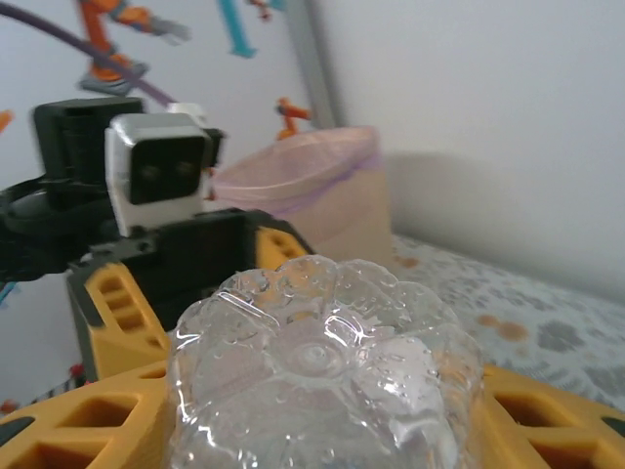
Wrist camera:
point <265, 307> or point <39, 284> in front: Point <265, 307>
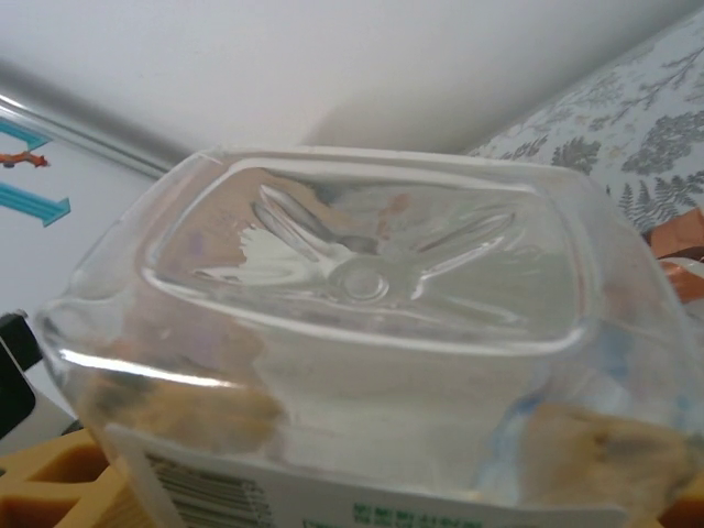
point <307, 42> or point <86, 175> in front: Point <307, 42>
